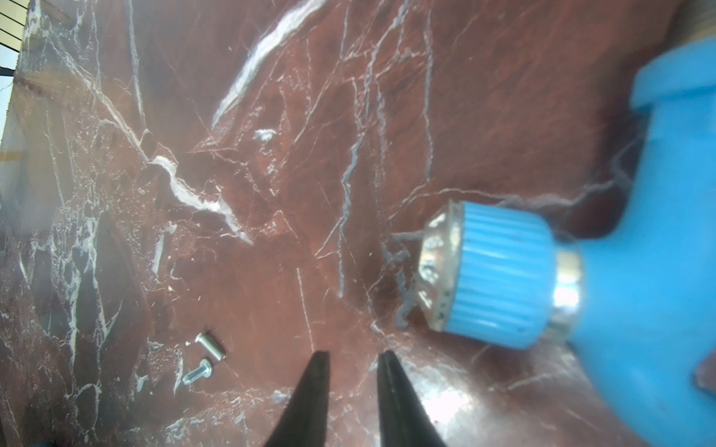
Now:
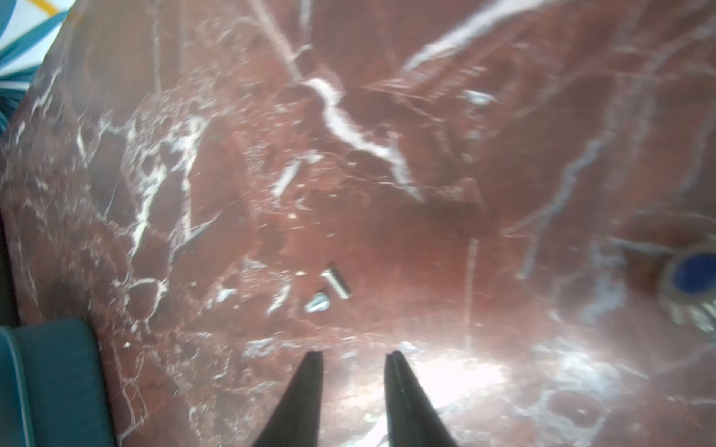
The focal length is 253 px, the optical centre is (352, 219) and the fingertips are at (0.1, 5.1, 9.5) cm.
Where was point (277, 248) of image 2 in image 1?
[166, 324]
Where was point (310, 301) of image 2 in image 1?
[199, 370]
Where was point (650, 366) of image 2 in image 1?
[464, 357]
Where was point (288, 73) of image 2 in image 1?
[140, 158]
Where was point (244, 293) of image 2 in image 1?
[154, 377]
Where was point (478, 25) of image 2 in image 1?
[248, 71]
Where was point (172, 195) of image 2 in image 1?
[88, 295]
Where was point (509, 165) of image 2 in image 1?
[302, 189]
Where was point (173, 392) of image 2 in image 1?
out of view
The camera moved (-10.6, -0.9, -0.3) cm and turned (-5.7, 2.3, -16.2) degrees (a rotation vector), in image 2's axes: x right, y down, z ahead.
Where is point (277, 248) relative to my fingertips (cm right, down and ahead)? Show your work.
Same point in image 1: (166, 324)
Lens distortion: small
Without the rotation = (166, 324) rotated by (5.7, -2.3, 16.2) degrees = (136, 242)
Parallax in x = 136 − 277 = -141 px
Pixels from centre = 136 − 352 = -216 px
Depth = (focal length × move right − pixels from centre × move ahead) / parallax = (253 × (-10.6) − (-216) × (-0.3)) / (-141) = (-2681.8 − 64.8) / (-141) = -2746.6 / (-141) = 19.5 cm
Right of the camera = (x − centre x) × depth / focal length = (277 − 352) × 19.5 / 253 = -5.8 cm
Down from the camera = (y − centre y) × depth / focal length = (248 − 219) × 19.5 / 253 = 2.2 cm
Offset = (right, down, depth) − fingertips = (-5.8, 2.2, 19.5) − (0.1, 5.1, 9.5) = (-5.9, -2.9, 10.0) cm
If I closed now, would that point be between the fingertips? no
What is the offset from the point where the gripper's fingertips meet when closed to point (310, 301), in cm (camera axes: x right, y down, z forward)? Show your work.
Same point in image 1: (199, 370)
Lens distortion: small
Without the rotation = (199, 370) rotated by (5.7, -2.3, 16.2) degrees = (160, 293)
Parallax in x = 160 − 310 = -150 px
Pixels from centre = 160 − 352 = -192 px
Depth = (focal length × move right − pixels from centre × move ahead) / parallax = (253 × (-10.6) − (-192) × (-0.3)) / (-150) = (-2681.8 − 57.6) / (-150) = -2739.4 / (-150) = 18.3 cm
Right of the camera ≈ -3.1 cm
Down from the camera ≈ 5.5 cm
Offset = (right, down, depth) − fingertips = (-3.1, 5.5, 18.3) − (0.1, 5.1, 9.5) = (-3.2, 0.4, 8.8) cm
If I closed now, would that point be between the fingertips? no
